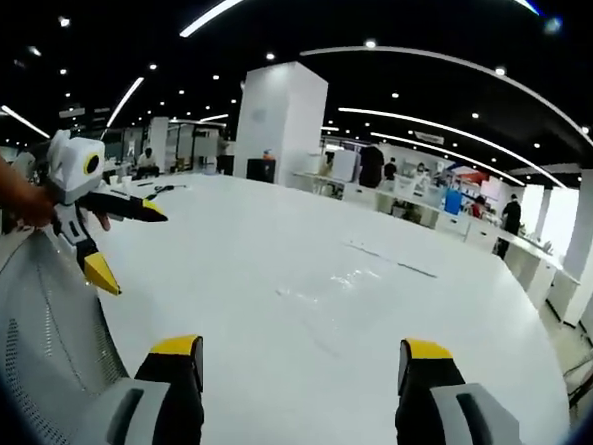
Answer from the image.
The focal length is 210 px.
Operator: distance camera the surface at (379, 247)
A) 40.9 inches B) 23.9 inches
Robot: B)
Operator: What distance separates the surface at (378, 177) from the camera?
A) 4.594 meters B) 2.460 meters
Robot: B)
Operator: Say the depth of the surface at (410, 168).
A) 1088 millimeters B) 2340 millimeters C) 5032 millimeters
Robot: C)
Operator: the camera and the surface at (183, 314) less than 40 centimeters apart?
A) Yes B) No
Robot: A)
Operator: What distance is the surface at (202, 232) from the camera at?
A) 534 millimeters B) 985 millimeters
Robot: A)
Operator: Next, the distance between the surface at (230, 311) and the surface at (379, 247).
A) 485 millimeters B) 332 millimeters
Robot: A)
